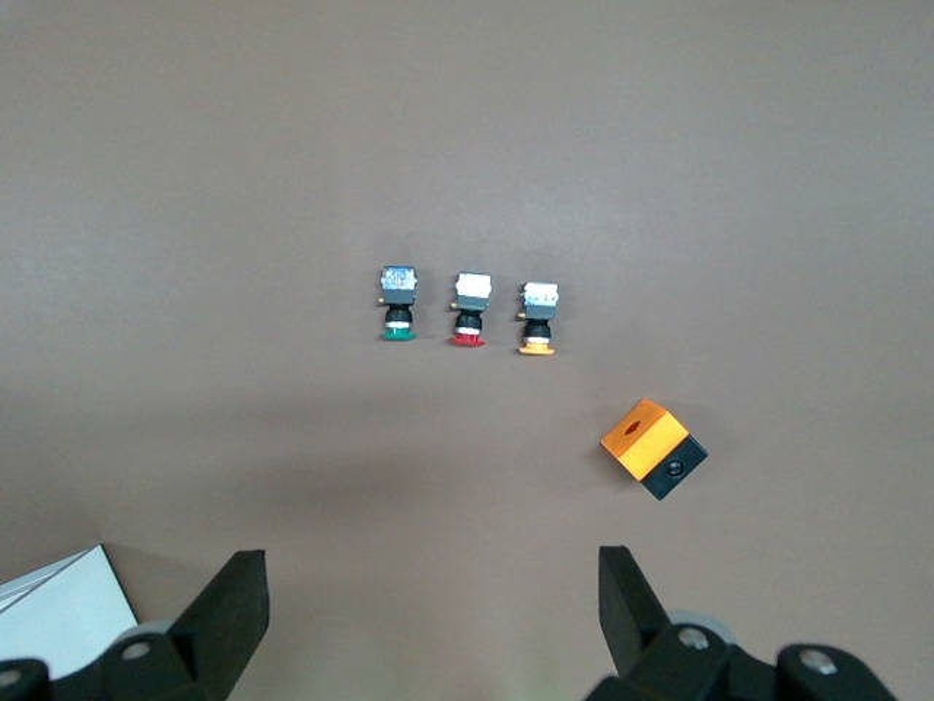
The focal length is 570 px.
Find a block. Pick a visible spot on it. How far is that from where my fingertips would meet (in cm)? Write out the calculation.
Where the fingertips would meet: at (433, 558), depth: about 16.4 cm
Block: at (650, 441), depth: about 57.5 cm
Forward = object depth - fingertip depth = 57.5 - 16.4 = 41.1 cm
Right of the fingertips: about 19.4 cm
Down from the fingertips: about 3.1 cm
Distance = sqrt(forward^2 + right^2 + down^2) = sqrt(41.1^2 + 19.4^2 + 3.1^2) = 45.6 cm
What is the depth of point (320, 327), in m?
0.630
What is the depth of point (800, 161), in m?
0.624
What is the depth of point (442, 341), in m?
0.635
